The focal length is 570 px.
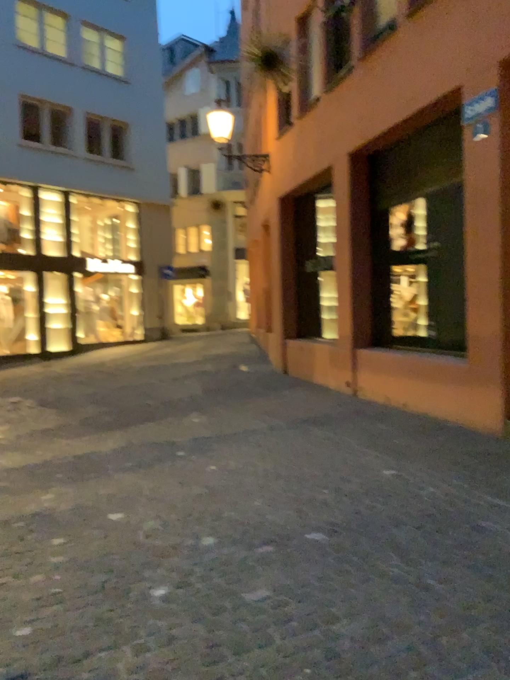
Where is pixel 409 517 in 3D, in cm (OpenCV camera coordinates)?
(91, 109, 335)

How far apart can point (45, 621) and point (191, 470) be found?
2.24 meters

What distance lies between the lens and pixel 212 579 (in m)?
2.77

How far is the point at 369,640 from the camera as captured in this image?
2.18 m

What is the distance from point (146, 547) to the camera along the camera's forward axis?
324 cm

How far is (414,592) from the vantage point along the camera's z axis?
8.23ft

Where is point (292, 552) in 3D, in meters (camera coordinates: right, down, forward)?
(0.20, 1.16, 3.00)

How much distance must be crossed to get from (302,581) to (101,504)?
1940mm

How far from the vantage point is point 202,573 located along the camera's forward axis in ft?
9.33

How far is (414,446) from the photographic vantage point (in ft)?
16.1

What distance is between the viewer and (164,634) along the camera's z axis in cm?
234

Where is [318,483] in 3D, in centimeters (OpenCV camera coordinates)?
(47, 109, 410)

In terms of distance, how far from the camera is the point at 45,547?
11.0 feet

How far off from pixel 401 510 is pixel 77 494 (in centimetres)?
245

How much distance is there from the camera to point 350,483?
13.3ft
